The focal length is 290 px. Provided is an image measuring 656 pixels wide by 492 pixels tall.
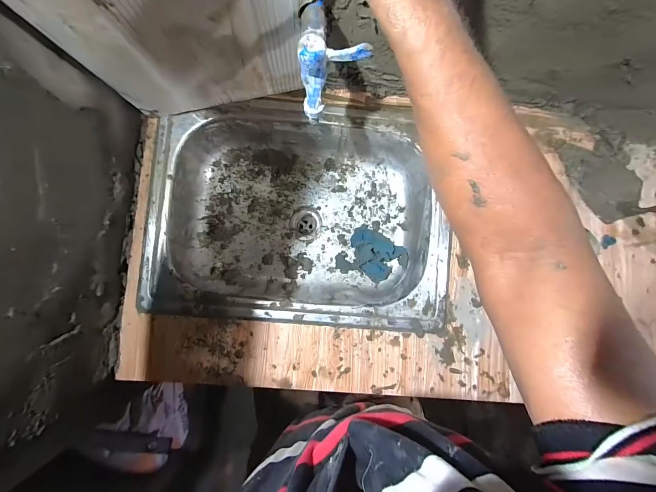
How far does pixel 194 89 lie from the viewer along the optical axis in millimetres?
474

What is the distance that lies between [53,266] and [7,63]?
8.80 inches

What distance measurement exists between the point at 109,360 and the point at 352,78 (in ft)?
2.09

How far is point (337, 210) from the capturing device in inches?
26.37

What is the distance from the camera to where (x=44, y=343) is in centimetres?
37.4

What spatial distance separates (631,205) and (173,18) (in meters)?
0.80

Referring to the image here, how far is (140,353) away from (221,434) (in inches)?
47.15

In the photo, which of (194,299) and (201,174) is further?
(201,174)

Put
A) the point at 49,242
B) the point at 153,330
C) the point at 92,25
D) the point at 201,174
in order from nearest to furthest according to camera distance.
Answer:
1. the point at 92,25
2. the point at 49,242
3. the point at 153,330
4. the point at 201,174

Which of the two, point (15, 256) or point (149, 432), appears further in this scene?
point (149, 432)

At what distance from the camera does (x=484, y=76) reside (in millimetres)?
215

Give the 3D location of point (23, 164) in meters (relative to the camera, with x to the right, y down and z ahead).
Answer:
(-0.338, -0.090, 0.326)

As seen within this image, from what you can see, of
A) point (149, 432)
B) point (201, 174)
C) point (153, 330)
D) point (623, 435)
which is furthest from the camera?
point (149, 432)

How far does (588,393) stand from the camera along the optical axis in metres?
0.18

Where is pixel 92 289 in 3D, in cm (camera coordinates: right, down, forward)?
(-35.0, 6.4, 43.8)

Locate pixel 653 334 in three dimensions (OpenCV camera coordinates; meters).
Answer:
(0.593, 0.161, 0.537)

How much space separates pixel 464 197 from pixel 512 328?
11.0 cm

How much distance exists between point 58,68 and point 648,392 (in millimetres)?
634

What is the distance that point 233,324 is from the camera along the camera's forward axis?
0.51 m

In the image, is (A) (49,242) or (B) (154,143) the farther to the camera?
(B) (154,143)

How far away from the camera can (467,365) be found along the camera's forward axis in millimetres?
521

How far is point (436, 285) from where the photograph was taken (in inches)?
20.90

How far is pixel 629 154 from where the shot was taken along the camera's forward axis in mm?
563
